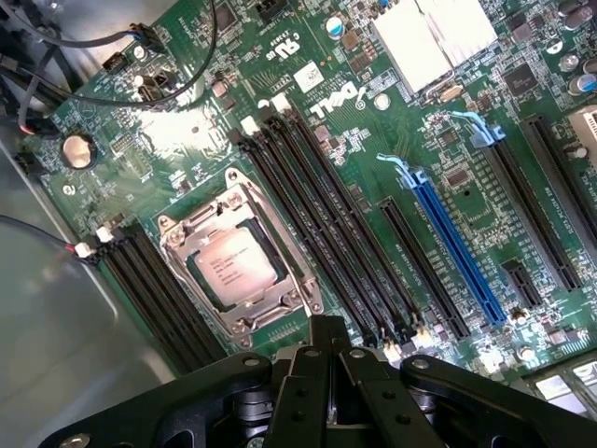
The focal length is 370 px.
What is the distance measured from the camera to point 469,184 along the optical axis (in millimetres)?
198

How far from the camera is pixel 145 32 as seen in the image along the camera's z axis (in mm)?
199

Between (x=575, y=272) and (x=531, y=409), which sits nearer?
(x=531, y=409)

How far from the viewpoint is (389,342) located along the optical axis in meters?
0.212

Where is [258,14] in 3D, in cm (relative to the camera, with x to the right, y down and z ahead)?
(-2.1, -11.4, 19.4)

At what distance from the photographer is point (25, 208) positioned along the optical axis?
0.231 meters

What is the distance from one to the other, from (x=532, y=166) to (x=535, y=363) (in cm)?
11.5

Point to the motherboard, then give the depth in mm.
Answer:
(448, 131), 193 mm

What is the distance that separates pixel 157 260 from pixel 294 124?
0.125 m

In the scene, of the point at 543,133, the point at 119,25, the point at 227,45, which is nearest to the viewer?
the point at 543,133

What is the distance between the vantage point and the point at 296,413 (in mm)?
79

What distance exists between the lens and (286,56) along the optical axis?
7.89 inches

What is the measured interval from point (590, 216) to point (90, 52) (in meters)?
0.309

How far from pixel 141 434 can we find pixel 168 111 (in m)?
0.190

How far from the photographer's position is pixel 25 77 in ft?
0.774

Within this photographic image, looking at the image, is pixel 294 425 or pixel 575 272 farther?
pixel 575 272

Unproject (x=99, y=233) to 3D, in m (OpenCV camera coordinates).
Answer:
(-0.123, 0.003, 0.226)

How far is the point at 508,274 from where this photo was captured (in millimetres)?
198
